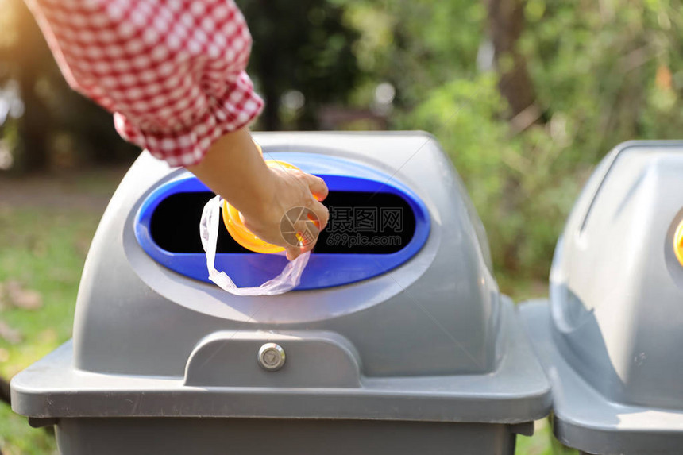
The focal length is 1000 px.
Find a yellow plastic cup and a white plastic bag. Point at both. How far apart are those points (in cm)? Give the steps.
Yellow plastic cup: at (241, 227), depth ≈ 99.9 cm
White plastic bag: at (222, 277), depth ≈ 98.5 cm
Gap in the image plane ≈ 5.2 cm
Depth gap = 99.9 − 98.5 = 1.4 cm
Straight-line distance = √(gap in the image plane² + depth gap²) = √(5.2² + 1.4²) = 5.4 cm
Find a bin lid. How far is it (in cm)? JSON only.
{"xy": [318, 326], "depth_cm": 98.3}
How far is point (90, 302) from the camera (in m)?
1.017
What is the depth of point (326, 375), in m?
0.971
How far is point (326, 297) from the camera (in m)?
0.993
